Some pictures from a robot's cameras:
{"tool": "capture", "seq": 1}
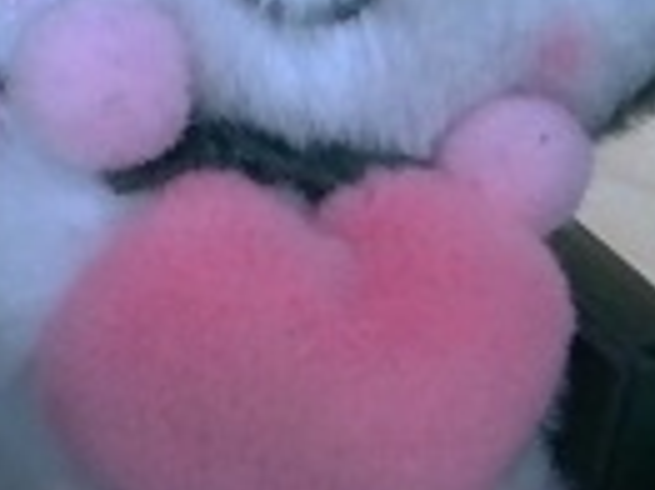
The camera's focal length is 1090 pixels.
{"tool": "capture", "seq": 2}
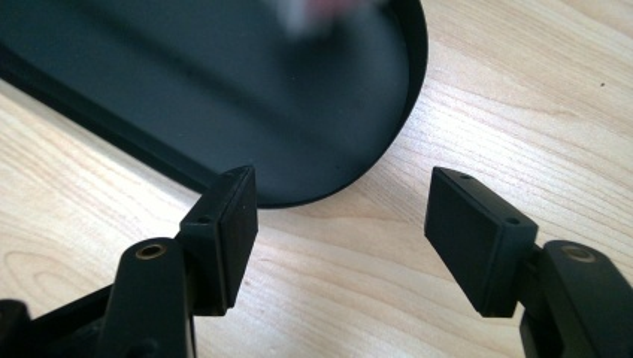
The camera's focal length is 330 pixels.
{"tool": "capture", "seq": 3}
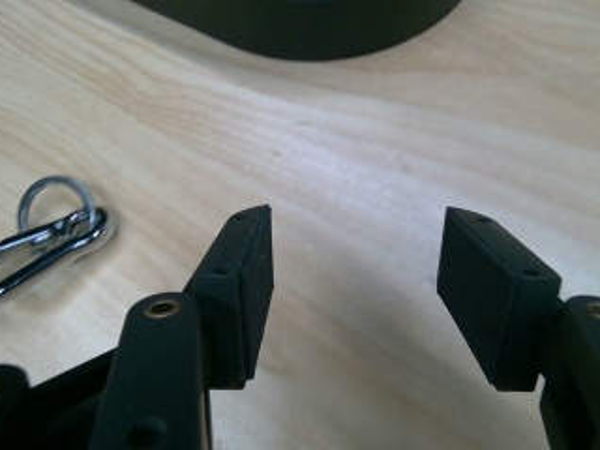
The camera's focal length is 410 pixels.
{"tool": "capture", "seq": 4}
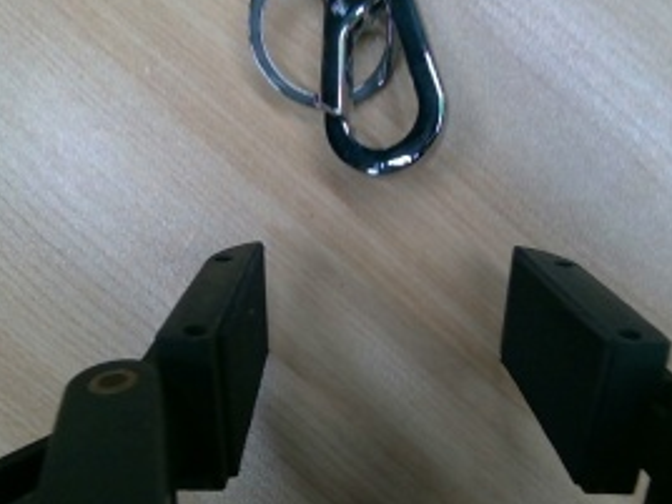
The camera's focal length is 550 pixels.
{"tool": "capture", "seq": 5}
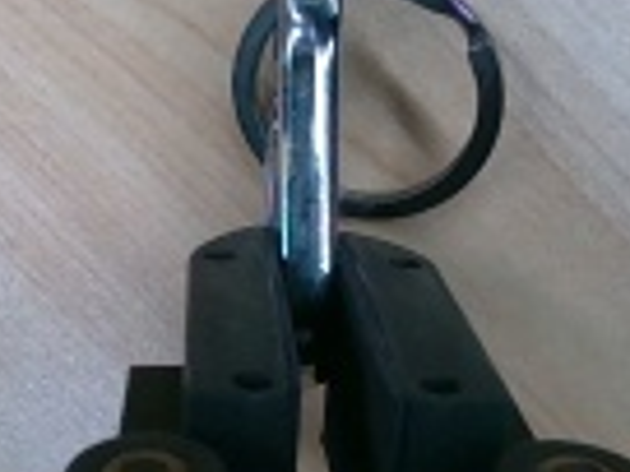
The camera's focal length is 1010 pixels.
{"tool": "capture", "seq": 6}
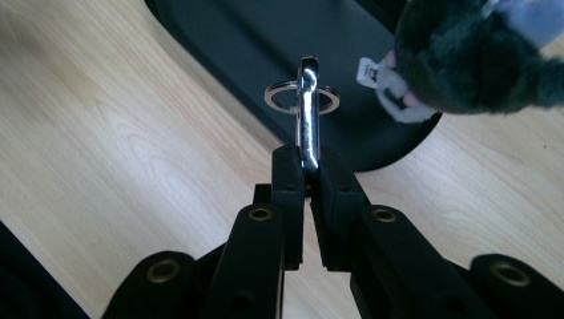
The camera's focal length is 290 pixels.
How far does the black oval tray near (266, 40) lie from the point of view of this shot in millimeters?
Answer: 263 millimeters.
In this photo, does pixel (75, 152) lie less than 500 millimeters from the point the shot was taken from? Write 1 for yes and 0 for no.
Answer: 1
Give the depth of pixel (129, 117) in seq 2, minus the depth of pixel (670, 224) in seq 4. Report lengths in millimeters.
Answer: 77 millimeters.
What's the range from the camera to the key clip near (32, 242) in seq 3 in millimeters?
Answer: 140 millimeters.
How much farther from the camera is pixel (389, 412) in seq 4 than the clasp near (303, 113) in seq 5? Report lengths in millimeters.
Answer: 22 millimeters.
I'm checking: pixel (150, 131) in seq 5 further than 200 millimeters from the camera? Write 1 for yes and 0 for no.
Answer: 0
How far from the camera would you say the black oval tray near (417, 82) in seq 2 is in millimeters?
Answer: 161 millimeters.
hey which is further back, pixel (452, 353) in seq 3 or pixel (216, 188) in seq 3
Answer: Pixel (216, 188) in seq 3.
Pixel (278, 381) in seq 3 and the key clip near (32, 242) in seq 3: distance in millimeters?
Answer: 94 millimeters.
